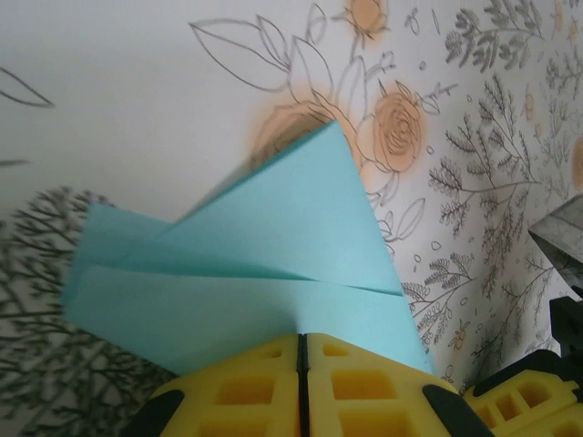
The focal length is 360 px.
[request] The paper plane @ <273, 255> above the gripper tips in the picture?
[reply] yes
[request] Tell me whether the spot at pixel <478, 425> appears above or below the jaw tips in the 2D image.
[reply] below
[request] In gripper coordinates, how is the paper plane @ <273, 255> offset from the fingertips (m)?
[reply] left: 0.007, up: 0.026, forward: 0.005
